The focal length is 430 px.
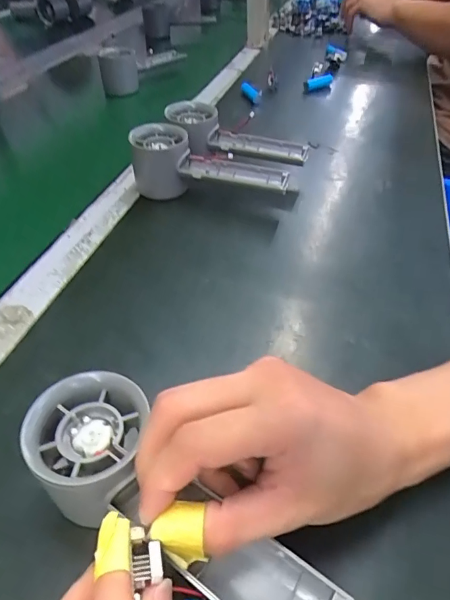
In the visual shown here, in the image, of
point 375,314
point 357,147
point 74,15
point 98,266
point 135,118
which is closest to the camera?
point 375,314

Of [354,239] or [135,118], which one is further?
[135,118]

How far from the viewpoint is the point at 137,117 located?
2.401ft

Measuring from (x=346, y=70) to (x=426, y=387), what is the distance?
0.713 m

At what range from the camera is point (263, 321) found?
32.6 centimetres

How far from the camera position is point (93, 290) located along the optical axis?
347 mm

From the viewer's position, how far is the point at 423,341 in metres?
0.312

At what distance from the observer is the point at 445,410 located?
22.2 cm

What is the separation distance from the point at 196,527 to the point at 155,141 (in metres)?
0.360

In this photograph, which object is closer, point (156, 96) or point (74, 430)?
point (74, 430)

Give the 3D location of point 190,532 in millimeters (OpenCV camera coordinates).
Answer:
(-14, 92, 172)

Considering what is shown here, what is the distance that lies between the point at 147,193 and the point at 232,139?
0.115 metres

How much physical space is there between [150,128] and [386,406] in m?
0.343

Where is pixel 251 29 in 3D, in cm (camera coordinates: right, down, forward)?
(4.9, -49.8, 79.7)

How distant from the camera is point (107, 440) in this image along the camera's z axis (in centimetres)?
20.8

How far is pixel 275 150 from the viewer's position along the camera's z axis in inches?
18.38

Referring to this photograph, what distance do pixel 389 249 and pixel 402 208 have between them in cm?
7.1

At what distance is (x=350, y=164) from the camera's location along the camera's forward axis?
0.473 metres

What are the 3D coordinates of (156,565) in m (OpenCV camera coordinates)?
(-0.026, 0.102, 0.166)

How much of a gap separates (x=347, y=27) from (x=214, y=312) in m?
0.769

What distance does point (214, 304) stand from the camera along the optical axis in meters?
0.333

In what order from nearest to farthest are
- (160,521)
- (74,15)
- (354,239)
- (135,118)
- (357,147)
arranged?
1. (160,521)
2. (354,239)
3. (357,147)
4. (135,118)
5. (74,15)

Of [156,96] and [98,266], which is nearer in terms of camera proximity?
[98,266]
